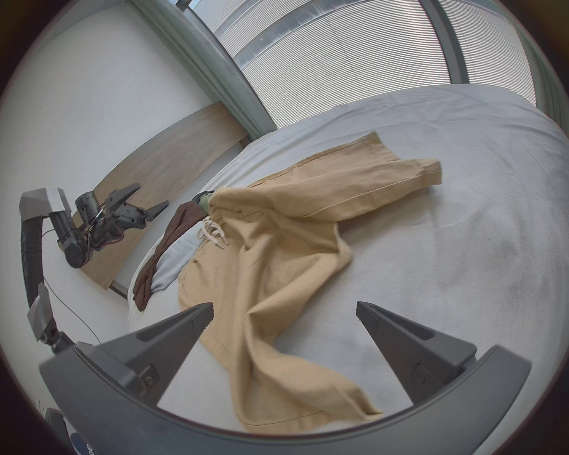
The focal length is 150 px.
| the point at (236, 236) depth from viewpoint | 28cm |
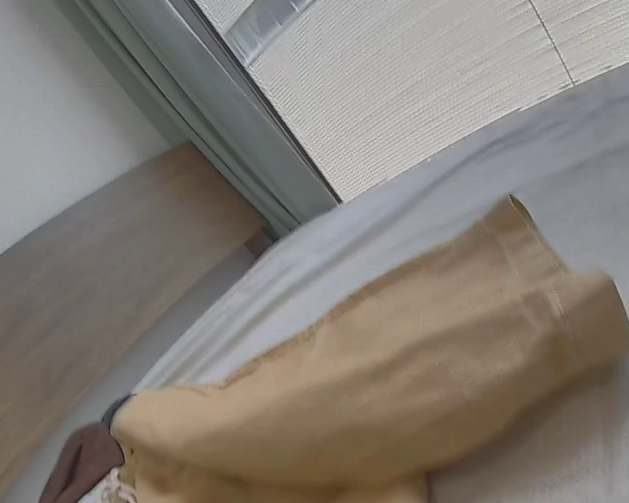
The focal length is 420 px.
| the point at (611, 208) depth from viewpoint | 22cm |
